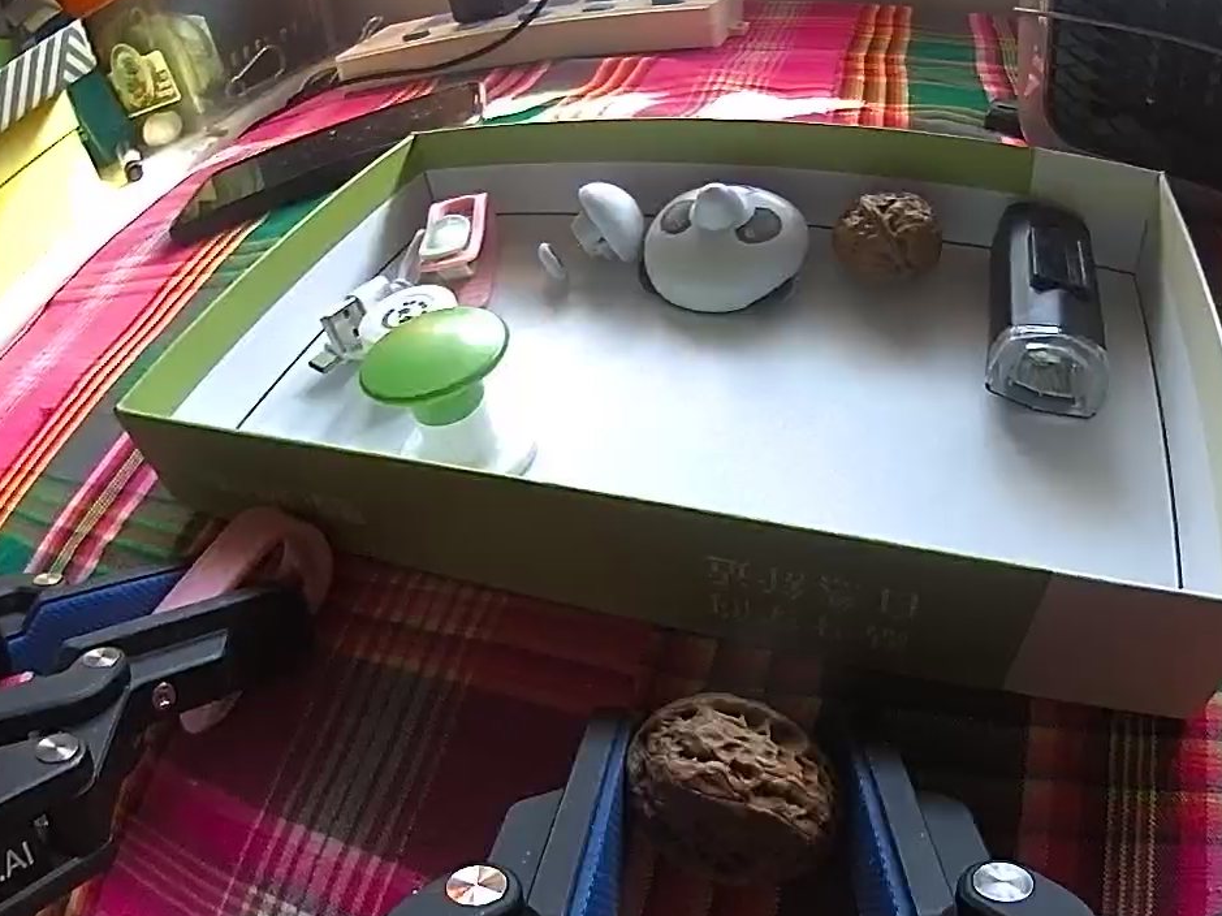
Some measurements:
<question>need width of the walnut
I need it in inches.</question>
<answer>roughly 1.1 inches</answer>
<question>Now find how far the box located at (866, 570) is from the pink case located at (254, 557). I need it in inches.</question>
<answer>Somewhere around 4.6 inches.</answer>
<question>Distance of the walnut from the lens in inches?</question>
<answer>That's 3.8 inches.</answer>
